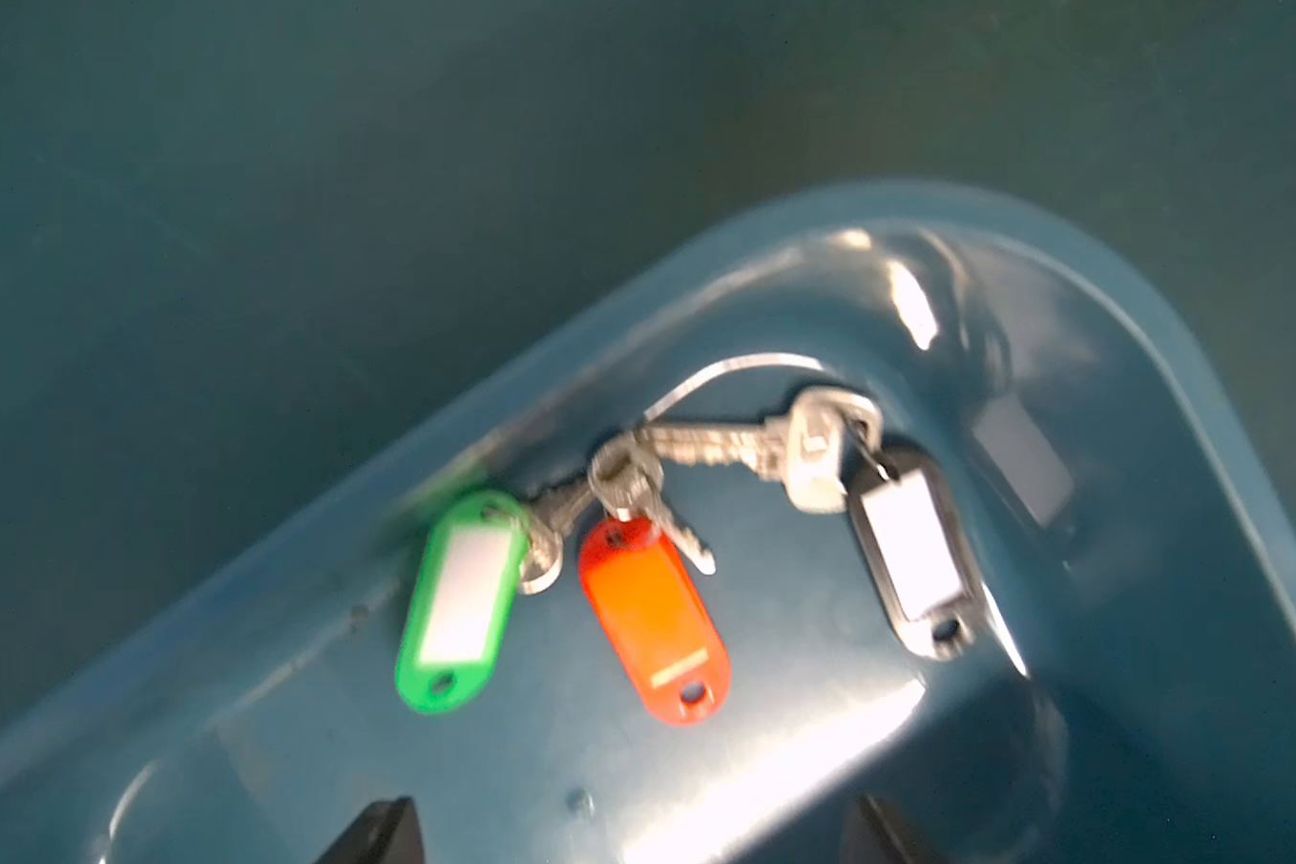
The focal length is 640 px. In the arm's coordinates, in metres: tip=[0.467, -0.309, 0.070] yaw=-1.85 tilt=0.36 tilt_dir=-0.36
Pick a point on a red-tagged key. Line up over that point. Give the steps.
Red-tagged key: at (652, 627)
Where the gripper would land: (626, 658)
Offset right in the picture ≈ 0.007 m
Offset up in the picture ≈ 0.006 m
Picture right, in the arm's axes = (cos(yaw), sin(yaw)) = (cos(-1.85), sin(-1.85)) = (-0.276, -0.961)
Picture up, in the arm's axes = (-sin(yaw), cos(yaw)) = (0.961, -0.276)
Move = offset right × picture right + offset up × picture up = 0.007 × (-0.276, -0.961) + 0.006 × (0.961, -0.276) = (0.004, -0.008) m
New position = tip + move = (0.467, -0.309) + (0.004, -0.008) = (0.471, -0.317) m
Length of the move = √(0.004² + (-0.008)²) = 0.009 m
Already lined up (within 0.02 m)? 0.009 < 0.02, so yes
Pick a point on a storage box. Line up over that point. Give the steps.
Storage box: at (1203, 387)
Where the gripper would land: (626, 658)
Offset right in the picture ≈ 0.082 m
Offset up in the picture ≈ 0.057 m
Picture right, in the arm's axes = (cos(yaw), sin(yaw)) = (cos(-1.85), sin(-1.85)) = (-0.276, -0.961)
Picture up, in the arm's axes = (-sin(yaw), cos(yaw)) = (0.961, -0.276)
Move = offset right × picture right + offset up × picture up = 0.082 × (-0.276, -0.961) + 0.057 × (0.961, -0.276) = (0.032, -0.095) m
New position = tip + move = (0.467, -0.309) + (0.032, -0.095) = (0.499, -0.404) m
Length of the move = √(0.032² + (-0.095)²) = 0.100 m
Already lined up (within 0.02 m)? 0.100 ≥ 0.02, so no
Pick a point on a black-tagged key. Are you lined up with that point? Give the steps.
Black-tagged key: at (910, 549)
Where the gripper would land: (626, 658)
Offset right in the picture ≈ 0.061 m
Offset up in the picture ≈ 0.022 m
Picture right, in the arm's axes = (cos(yaw), sin(yaw)) = (cos(-1.85), sin(-1.85)) = (-0.276, -0.961)
Picture up, in the arm's axes = (-sin(yaw), cos(yaw)) = (0.961, -0.276)
Move = offset right × picture right + offset up × picture up = 0.061 × (-0.276, -0.961) + 0.022 × (0.961, -0.276) = (0.004, -0.065) m
New position = tip + move = (0.467, -0.309) + (0.004, -0.065) = (0.471, -0.374) m
Length of the move = √(0.004² + (-0.065)²) = 0.065 m
Lined up (within 0.02 m)? 0.065 ≥ 0.02, so no
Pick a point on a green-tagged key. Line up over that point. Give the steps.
Green-tagged key: at (461, 599)
Where the gripper would land: (626, 658)
Offset right in the picture ≈ -0.034 m
Offset up in the picture ≈ 0.015 m
Picture right, in the arm's axes = (cos(yaw), sin(yaw)) = (cos(-1.85), sin(-1.85)) = (-0.276, -0.961)
Picture up, in the arm's axes = (-sin(yaw), cos(yaw)) = (0.961, -0.276)
Move = offset right × picture right + offset up × picture up = -0.034 × (-0.276, -0.961) + 0.015 × (0.961, -0.276) = (0.024, 0.029) m
New position = tip + move = (0.467, -0.309) + (0.024, 0.029) = (0.491, -0.280) m
Length of the move = √(0.024² + 0.029²) = 0.038 m
Already lined up (within 0.02 m)? 0.038 ≥ 0.02, so no
